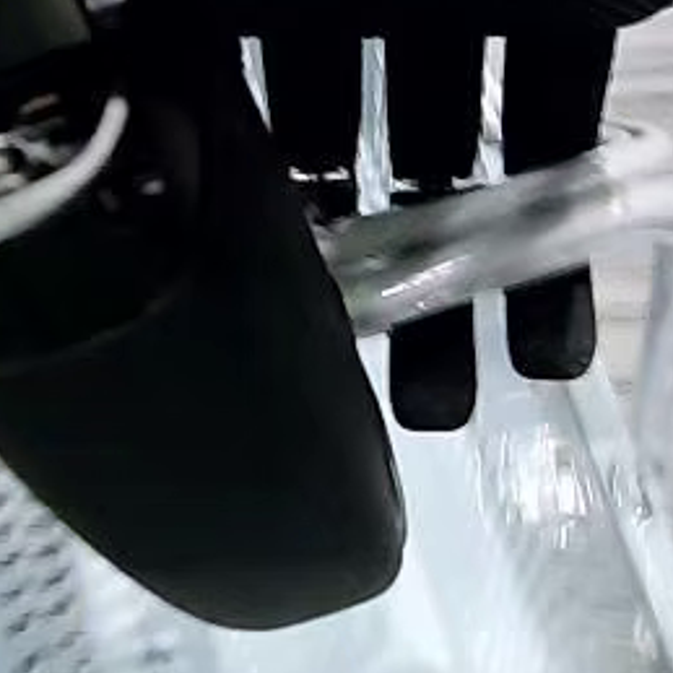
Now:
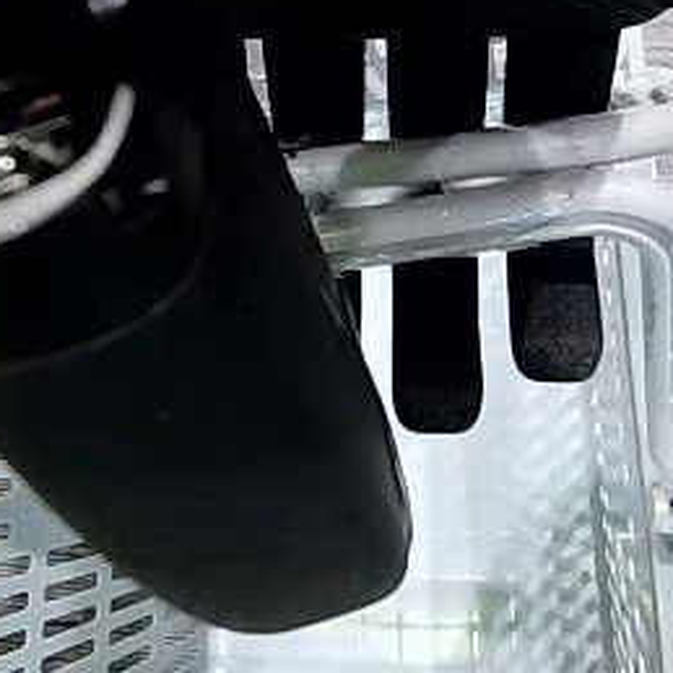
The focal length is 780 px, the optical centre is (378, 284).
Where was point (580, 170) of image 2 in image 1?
moved
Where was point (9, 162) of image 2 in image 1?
on the gripper
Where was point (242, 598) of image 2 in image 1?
on the gripper
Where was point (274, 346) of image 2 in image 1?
on the gripper
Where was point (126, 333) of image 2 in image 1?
on the gripper
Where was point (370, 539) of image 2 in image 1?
on the gripper
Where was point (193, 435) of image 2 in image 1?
on the gripper
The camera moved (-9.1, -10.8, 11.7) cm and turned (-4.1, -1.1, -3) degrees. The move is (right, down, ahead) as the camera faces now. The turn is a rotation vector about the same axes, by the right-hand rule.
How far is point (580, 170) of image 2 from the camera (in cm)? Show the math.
In image 1: it moved, so can't triangulate
Depth by eye ~ 9.1 cm
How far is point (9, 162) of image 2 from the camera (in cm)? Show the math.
In image 1: it moves with the camera, so can't triangulate
Depth by eye ~ 5.1 cm
